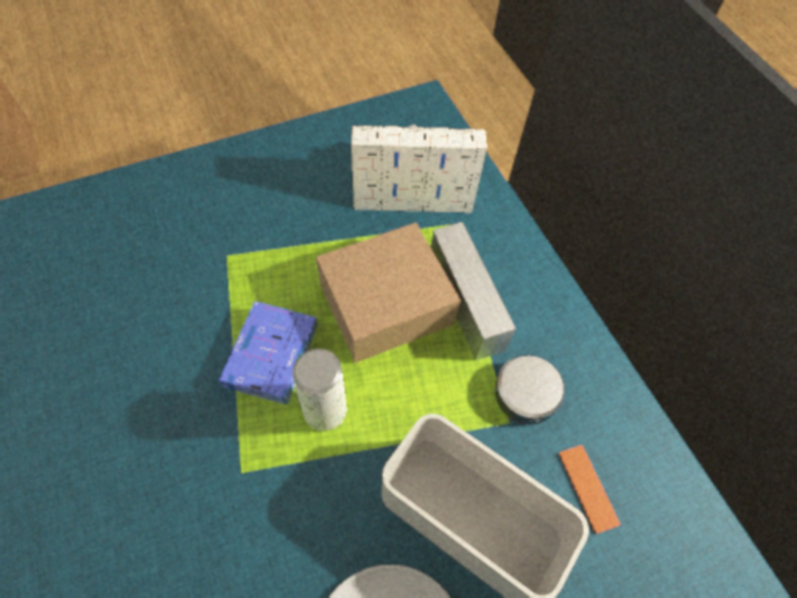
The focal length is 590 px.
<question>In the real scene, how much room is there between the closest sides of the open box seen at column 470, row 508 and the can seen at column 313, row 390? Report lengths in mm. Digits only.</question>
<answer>88</answer>
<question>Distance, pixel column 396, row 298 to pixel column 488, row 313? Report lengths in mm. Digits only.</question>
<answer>119</answer>
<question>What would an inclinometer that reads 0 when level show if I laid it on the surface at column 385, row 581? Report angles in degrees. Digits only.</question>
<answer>14</answer>
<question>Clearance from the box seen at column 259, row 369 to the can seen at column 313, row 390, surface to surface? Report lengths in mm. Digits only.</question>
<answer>22</answer>
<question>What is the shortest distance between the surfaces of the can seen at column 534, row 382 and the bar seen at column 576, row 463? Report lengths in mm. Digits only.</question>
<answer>41</answer>
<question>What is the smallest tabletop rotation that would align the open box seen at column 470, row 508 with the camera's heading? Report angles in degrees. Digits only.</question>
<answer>58</answer>
